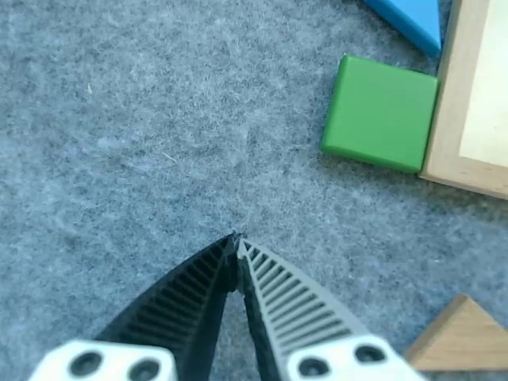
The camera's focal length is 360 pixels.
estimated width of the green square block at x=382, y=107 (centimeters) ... 3.5
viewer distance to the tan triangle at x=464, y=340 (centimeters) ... 12.0
